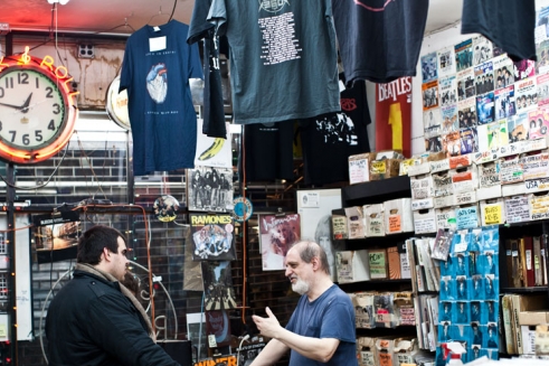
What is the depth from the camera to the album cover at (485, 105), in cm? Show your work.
Edge pixels: (484, 94), (486, 123)
Physical size parallel to the image plane ≈ 23.2 cm
Apparent size = √((486 - 484)² + (123 - 94)²) = 29 px
Focal length ≈ 870 px
Distance from the camera = focal length × physical size / apparent size = 870 × 23.2 / 29 = 696.0 cm
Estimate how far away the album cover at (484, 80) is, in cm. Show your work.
Edge pixels: (483, 63), (485, 93)
Physical size parallel to the image plane ≈ 23.8 cm
Apparent size = √((485 - 483)² + (93 - 63)²) = 30 px
Distance from the camera = focal length × physical size / apparent size = 870 × 23.8 / 30 = 690.2 cm
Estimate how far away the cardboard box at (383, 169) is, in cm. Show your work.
Edge pixels: (369, 170), (399, 168)
Physical size parallel to the image plane ≈ 24.8 cm
Apparent size = √((399 - 369)² + (170 - 168)²) = 30 px
Distance from the camera = focal length × physical size / apparent size = 870 × 24.8 / 30 = 719.2 cm
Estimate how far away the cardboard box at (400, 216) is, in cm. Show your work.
Edge pixels: (396, 199), (399, 232)
Physical size parallel to the image plane ≈ 27.2 cm
Apparent size = √((399 - 396)² + (232 - 199)²) = 33 px
Distance from the camera = focal length × physical size / apparent size = 870 × 27.2 / 33 = 717.1 cm
